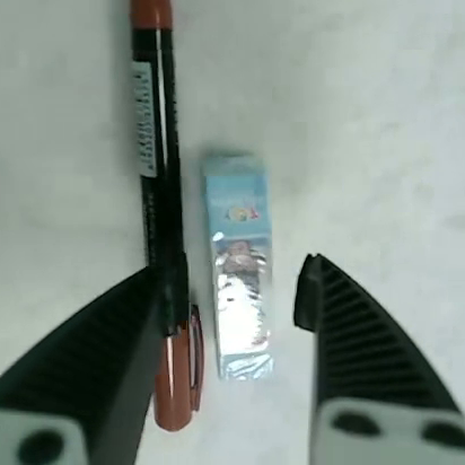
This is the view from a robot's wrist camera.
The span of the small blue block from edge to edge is 0.017 m.
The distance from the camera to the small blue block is 0.141 m.
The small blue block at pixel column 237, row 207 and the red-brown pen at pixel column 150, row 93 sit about 0.039 m from each other.
